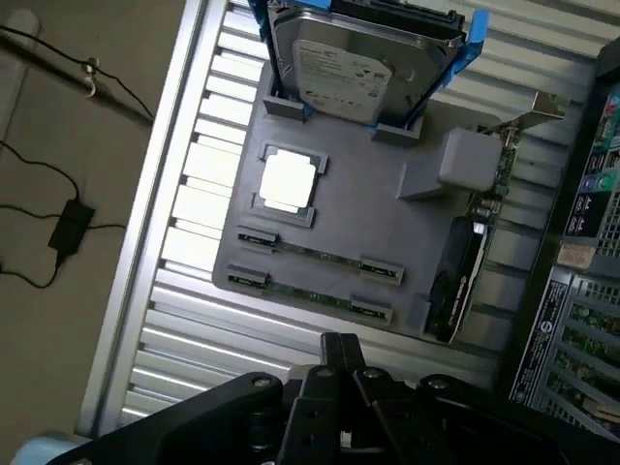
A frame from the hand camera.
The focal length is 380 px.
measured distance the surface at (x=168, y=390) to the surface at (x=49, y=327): 116 centimeters.
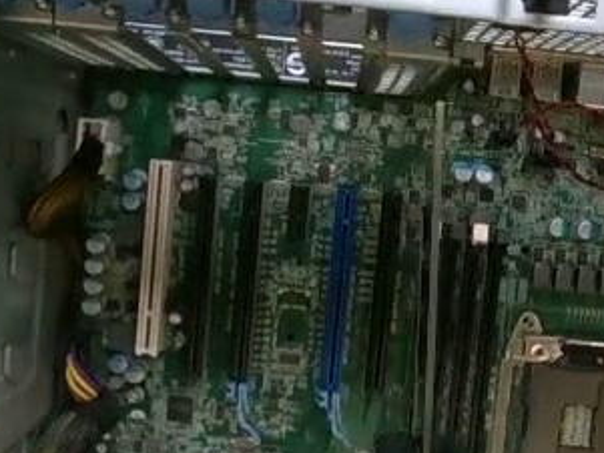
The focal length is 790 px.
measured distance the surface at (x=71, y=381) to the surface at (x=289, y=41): 18 centimeters.
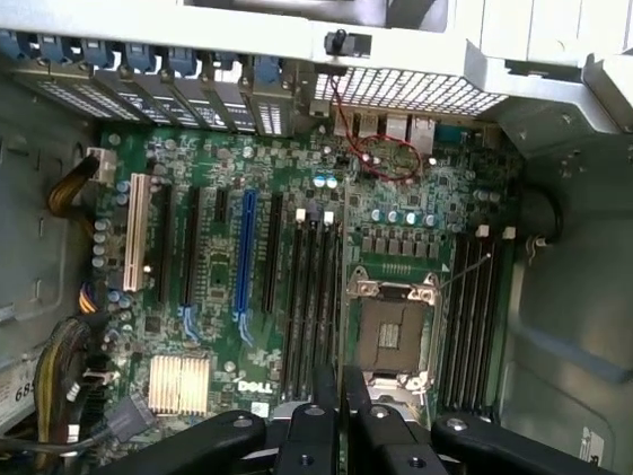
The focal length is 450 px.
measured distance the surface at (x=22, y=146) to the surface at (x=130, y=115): 8 centimeters.
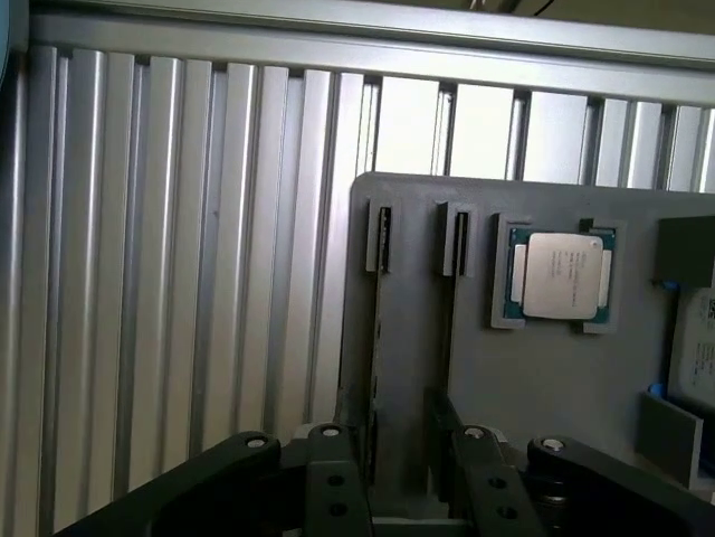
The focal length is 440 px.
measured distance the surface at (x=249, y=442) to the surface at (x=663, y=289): 23 centimeters.
